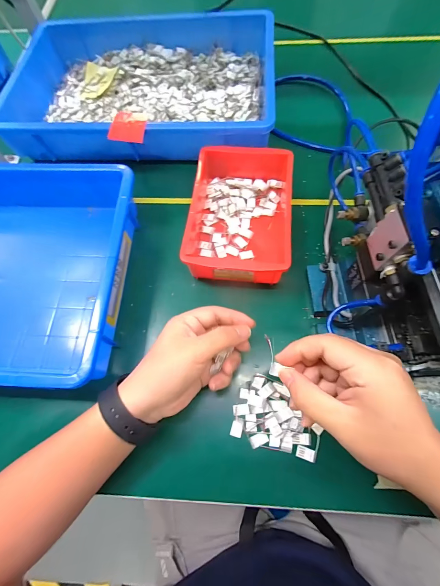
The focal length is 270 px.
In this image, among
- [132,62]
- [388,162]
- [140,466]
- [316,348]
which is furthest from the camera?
[132,62]

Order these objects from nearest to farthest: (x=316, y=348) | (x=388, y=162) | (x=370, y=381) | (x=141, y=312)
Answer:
(x=370, y=381) → (x=316, y=348) → (x=388, y=162) → (x=141, y=312)

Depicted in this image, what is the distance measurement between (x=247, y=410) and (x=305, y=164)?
0.39 m

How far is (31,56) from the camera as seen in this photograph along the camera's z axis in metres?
0.46

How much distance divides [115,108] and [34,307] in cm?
37.8

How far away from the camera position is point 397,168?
0.24m

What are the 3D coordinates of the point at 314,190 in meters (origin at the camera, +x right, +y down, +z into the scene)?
(0.152, -0.164, 0.439)

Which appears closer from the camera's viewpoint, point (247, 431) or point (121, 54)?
point (247, 431)

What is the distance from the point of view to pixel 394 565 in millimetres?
388

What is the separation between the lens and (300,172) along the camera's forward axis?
44.9 centimetres

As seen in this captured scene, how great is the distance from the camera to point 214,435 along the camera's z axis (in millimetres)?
309

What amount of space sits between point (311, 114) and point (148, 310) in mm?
441

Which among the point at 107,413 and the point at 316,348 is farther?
the point at 107,413

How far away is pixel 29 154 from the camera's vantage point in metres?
0.45

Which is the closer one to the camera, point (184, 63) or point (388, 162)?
point (388, 162)

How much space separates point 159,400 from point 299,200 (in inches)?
13.78

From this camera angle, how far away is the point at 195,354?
253mm

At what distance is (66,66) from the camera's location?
0.52 m

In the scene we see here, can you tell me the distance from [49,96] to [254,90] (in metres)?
0.38

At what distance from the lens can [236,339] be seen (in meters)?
0.27

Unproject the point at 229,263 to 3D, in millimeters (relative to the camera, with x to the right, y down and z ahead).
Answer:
(13, -40, 370)

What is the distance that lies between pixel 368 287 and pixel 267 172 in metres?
0.24

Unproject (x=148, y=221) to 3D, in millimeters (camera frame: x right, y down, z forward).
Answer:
(-111, -110, 422)
